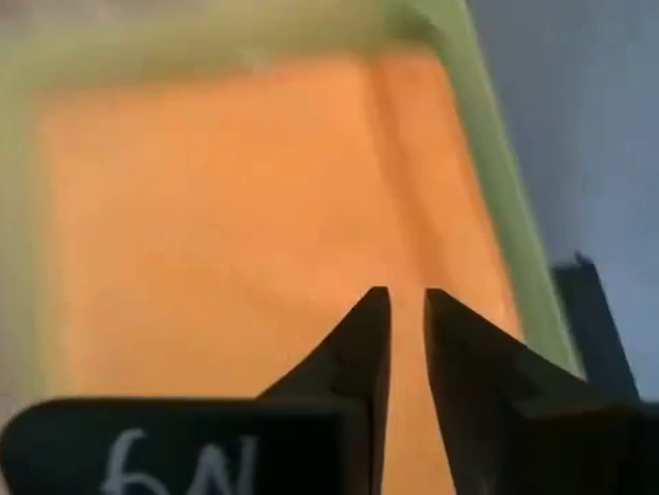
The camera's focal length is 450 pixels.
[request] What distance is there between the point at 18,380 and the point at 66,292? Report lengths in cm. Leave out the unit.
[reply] 4.2
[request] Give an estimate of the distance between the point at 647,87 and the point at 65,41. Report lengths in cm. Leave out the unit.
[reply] 31.8
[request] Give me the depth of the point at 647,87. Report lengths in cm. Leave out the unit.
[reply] 25.0
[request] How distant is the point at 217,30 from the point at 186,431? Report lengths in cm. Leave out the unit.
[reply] 24.1
